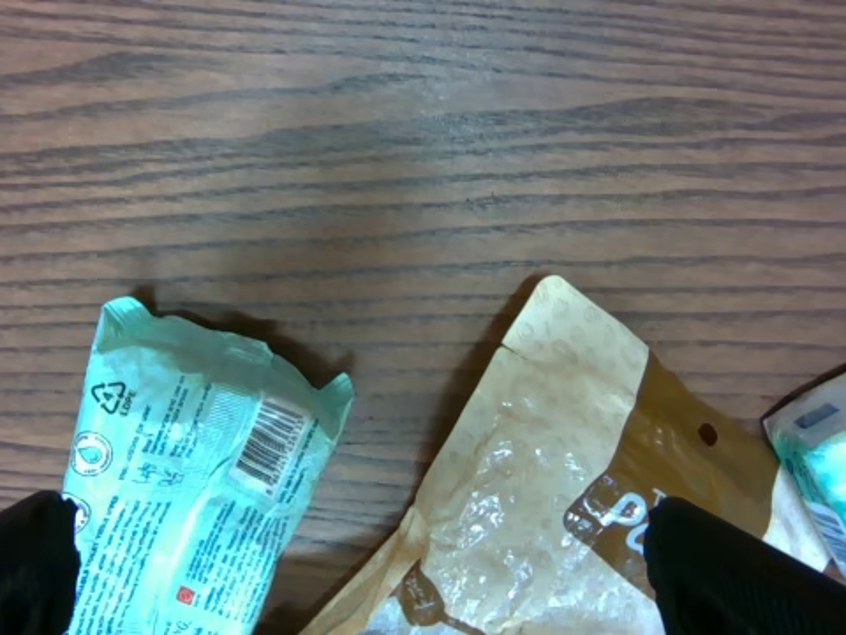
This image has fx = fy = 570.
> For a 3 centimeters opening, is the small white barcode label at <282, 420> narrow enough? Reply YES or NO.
YES
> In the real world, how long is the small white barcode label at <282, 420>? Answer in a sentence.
I'd guess 3 centimeters.
